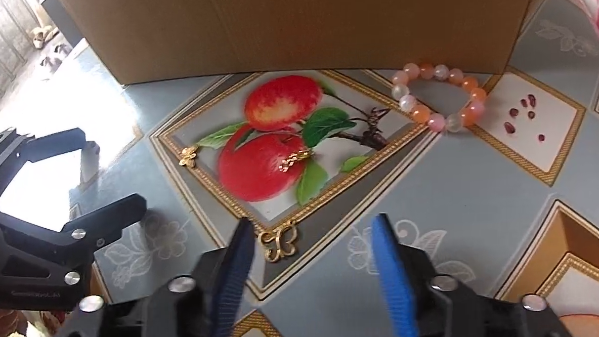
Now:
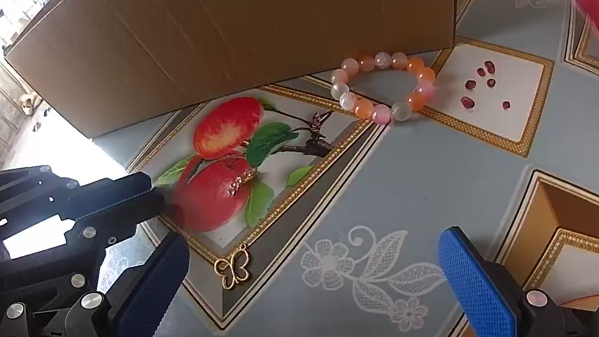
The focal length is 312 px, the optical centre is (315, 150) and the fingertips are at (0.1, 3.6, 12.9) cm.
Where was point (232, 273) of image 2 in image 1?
[277, 246]
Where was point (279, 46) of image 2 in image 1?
[353, 36]
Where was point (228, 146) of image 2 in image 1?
[283, 121]
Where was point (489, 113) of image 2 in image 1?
[526, 142]
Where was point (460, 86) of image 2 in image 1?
[504, 112]
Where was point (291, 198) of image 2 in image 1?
[344, 183]
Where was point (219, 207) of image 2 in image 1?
[269, 179]
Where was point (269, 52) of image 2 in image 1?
[342, 39]
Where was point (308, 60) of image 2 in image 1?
[372, 56]
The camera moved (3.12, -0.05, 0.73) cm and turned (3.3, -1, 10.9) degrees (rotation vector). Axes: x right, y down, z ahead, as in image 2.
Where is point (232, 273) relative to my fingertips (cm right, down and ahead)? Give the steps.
Same point in image 1: (277, 246)
Lens distortion: too large to triangulate
Estimated depth ≈ 12.7 cm
Right of the camera ≈ -3.7 cm
Down from the camera ≈ 5.4 cm
From the fingertips = (right, down, depth) − fingertips = (-3.7, 5.4, 12.7) − (0.1, 3.6, 12.9) = (-3.8, 1.8, -0.2) cm
Would the fingertips close on that exact spot? maybe
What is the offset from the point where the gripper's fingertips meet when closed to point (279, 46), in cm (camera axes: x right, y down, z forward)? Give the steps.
Same point in image 1: (353, 36)
Lens distortion: small
With the camera's turn undone = (353, 36) rotated by (-3.3, 1, -10.9) degrees = (338, 50)
Disparity in x = 338 − 279 = 59 px
Pixels from centre = 338 − 315 = 23 px
Depth = (focal length × move right − pixels from centre × move ahead) ÷ disparity = (312 × 3.12 − 23 × 0.73) ÷ 59 = (973.44 − 16.79) ÷ 59 = 956.65 ÷ 59 = 16.2 cm
Right of the camera ≈ -1.9 cm
Down from the camera ≈ -5.6 cm
From the fingertips = (right, down, depth) − fingertips = (-1.9, -5.6, 16.2) − (0.1, 3.6, 12.9) = (-2.0, -9.2, 3.3) cm
Would the fingertips close on that exact spot? no
